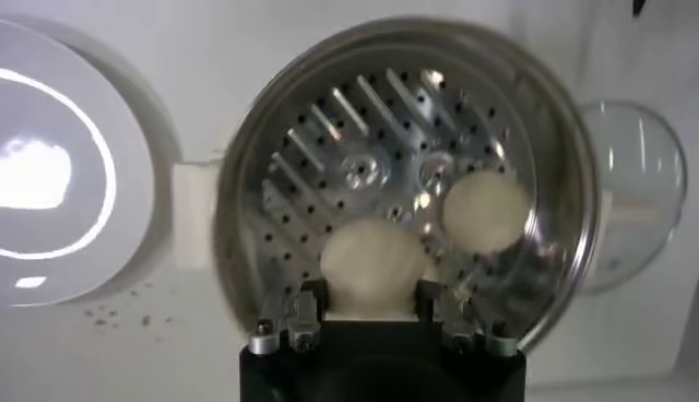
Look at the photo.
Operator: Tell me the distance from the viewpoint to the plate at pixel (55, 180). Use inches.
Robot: 16.5
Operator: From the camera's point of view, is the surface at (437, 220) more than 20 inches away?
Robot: No
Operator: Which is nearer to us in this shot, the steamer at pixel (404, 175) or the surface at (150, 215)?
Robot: steamer at pixel (404, 175)
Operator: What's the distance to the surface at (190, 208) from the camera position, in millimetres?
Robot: 254
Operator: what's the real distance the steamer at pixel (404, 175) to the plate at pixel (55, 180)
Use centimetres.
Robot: 41.1
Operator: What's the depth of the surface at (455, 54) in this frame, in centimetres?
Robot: 28.8
